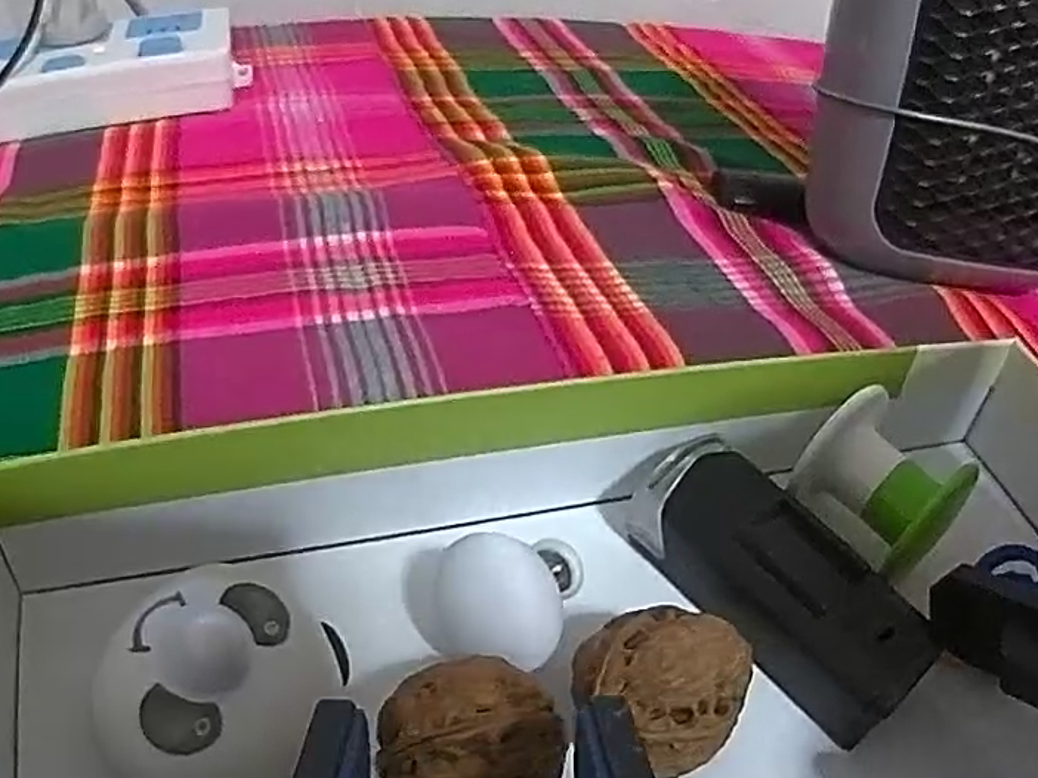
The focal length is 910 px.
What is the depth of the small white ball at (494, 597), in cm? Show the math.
Actual size ≈ 2.3 cm
Opposite edges: (432, 584), (564, 613)
Apparent size = √((564 - 432)² + (613 - 584)²) = 135 px
Depth = focal length × actual size / apparent size = 910 × 2.3 / 135 = 15.5 cm
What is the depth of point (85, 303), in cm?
23.8
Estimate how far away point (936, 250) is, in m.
0.262
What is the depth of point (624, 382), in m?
0.172
